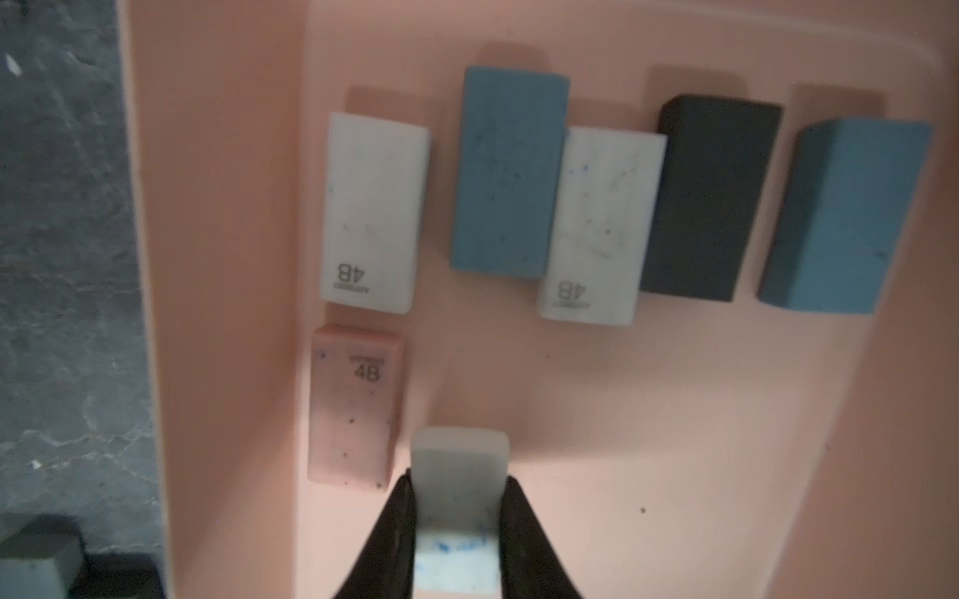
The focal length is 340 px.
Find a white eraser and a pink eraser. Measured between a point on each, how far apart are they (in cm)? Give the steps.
White eraser: pixel (460, 511), depth ~ 8.5 cm
Pink eraser: pixel (356, 407), depth ~ 10.0 cm
Difference in the image plane ~ 3.7 cm
Depth difference = 10.0 - 8.5 = 1.5 cm
Total distance = sqrt(difference in the image plane**2 + depth difference**2) = sqrt(3.7**2 + 1.5**2) = 4.0 cm
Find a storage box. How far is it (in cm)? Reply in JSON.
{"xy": [648, 415], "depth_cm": 10.8}
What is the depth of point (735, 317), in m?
0.101
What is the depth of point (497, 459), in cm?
8.4
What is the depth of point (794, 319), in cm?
10.1
